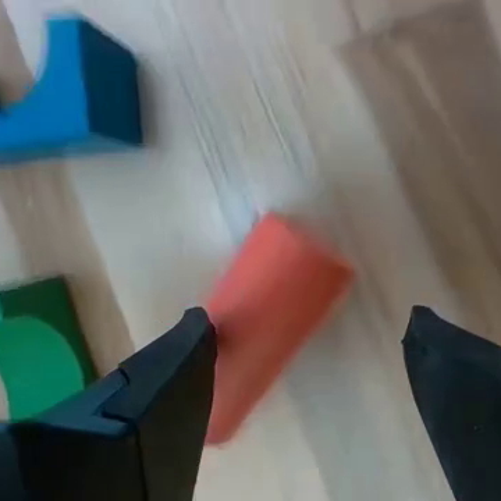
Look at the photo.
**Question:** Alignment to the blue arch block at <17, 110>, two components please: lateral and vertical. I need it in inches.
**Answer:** Left: 2.9 in, then up: 2.0 in

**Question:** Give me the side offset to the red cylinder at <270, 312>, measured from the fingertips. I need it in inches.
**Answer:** Left: 0.4 in

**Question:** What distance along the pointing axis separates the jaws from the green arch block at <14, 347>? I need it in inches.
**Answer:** 0.9 in

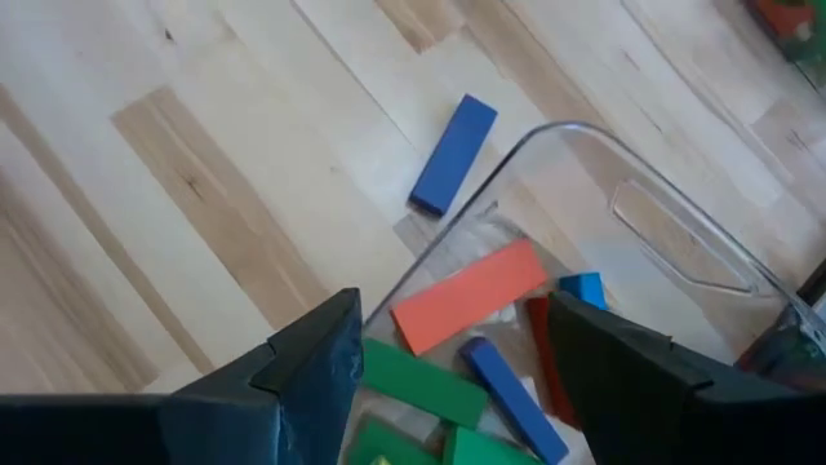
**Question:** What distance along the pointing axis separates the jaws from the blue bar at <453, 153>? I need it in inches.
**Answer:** 6.4 in

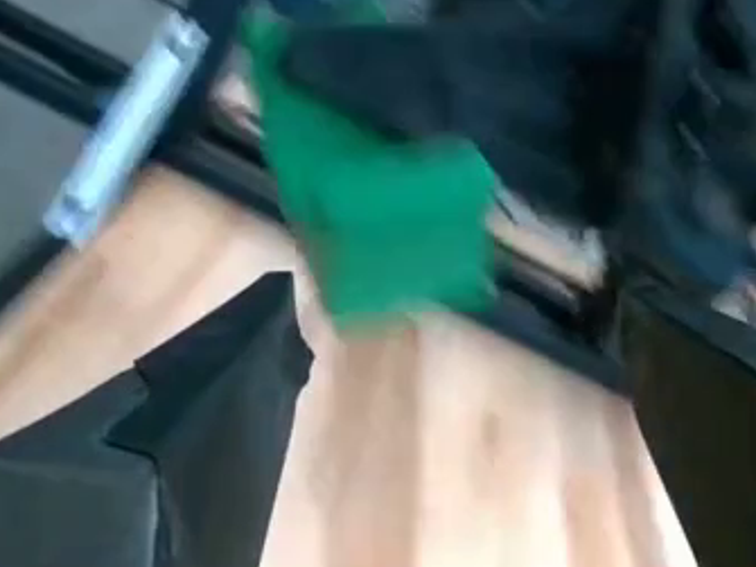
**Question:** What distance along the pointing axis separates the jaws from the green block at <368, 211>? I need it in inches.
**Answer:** 1.1 in

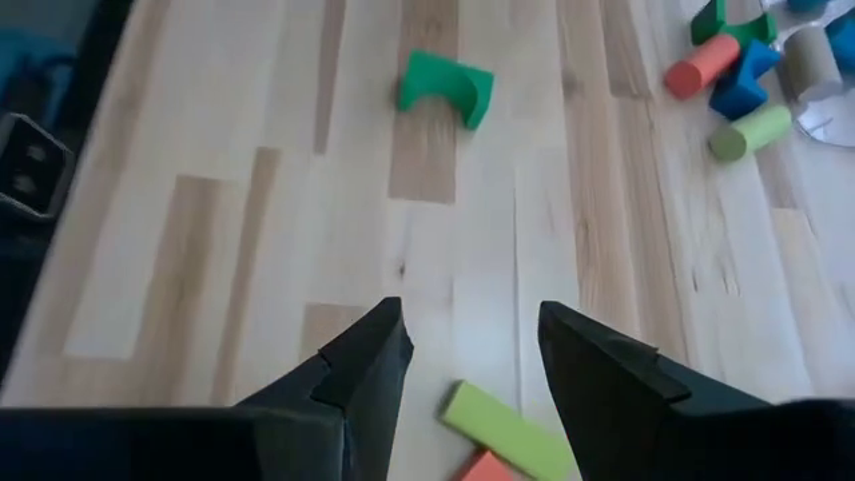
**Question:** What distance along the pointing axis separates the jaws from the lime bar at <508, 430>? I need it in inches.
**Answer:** 3.7 in

